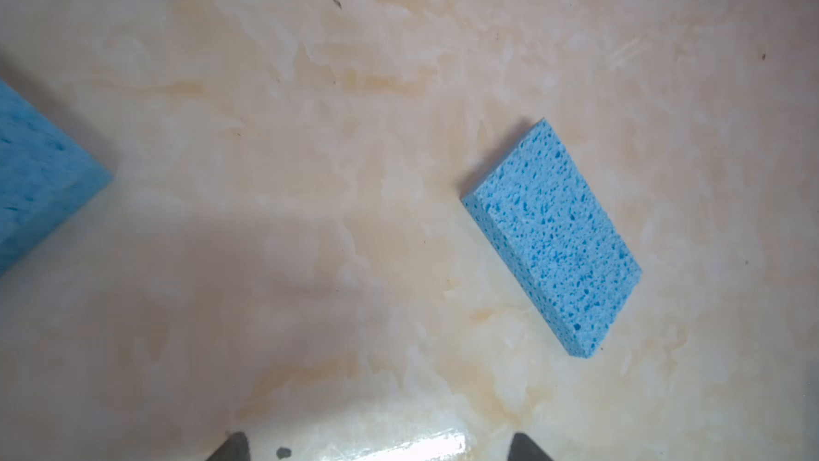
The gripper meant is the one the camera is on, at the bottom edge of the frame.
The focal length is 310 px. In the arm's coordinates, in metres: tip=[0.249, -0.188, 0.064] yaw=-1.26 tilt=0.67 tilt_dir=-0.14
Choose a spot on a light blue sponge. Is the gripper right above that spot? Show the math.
Light blue sponge: at (555, 236)
Where the gripper would land: (333, 401)
Offset right in the picture ≈ 0.131 m
Offset up in the picture ≈ 0.083 m
Picture right, in the arm's axes = (cos(yaw), sin(yaw)) = (cos(-1.26), sin(-1.26)) = (0.306, -0.952)
Picture up, in the arm's axes = (-sin(yaw), cos(yaw)) = (0.952, 0.306)
Move = offset right * picture right + offset up * picture up = 0.131 * (0.306, -0.952) + 0.083 * (0.952, 0.306) = (0.119, -0.099) m
Target = tip + move = (0.249, -0.188) + (0.119, -0.099) = (0.368, -0.287) m
Length of the move = sqrt(0.119^2 + (-0.099)^2) = 0.155 m
Lined up (within 0.02 m)? 0.155 >= 0.02, so no
